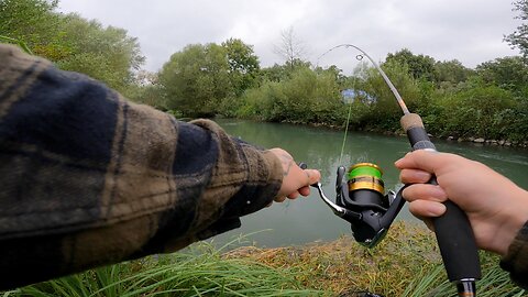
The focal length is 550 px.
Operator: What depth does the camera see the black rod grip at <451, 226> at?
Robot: 67.2 centimeters.
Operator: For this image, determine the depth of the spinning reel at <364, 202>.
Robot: 70.4 centimeters.
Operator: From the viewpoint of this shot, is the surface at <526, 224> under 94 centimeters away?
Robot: Yes.
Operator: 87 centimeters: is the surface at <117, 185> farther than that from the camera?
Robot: No.
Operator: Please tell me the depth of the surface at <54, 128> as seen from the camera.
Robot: 62.2 centimeters.
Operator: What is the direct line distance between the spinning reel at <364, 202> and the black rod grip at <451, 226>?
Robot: 10.9 centimeters.
